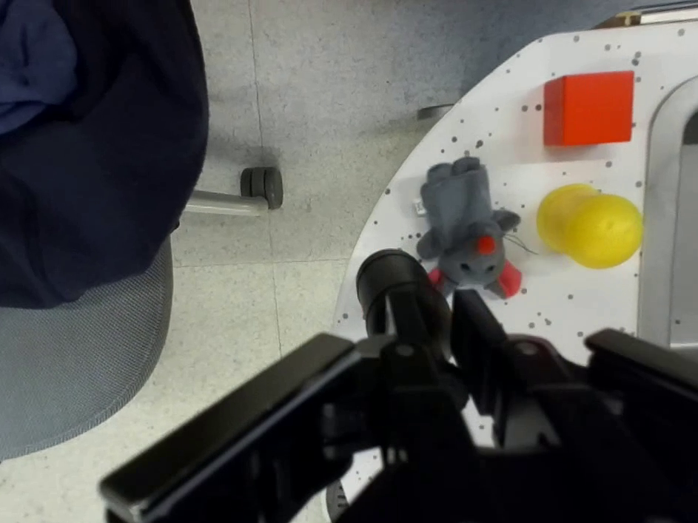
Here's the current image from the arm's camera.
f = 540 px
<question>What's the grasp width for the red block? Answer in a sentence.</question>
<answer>My estimate is 3.6 cm.</answer>
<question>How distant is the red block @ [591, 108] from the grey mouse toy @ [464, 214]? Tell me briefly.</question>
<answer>Around 6.8 cm.</answer>
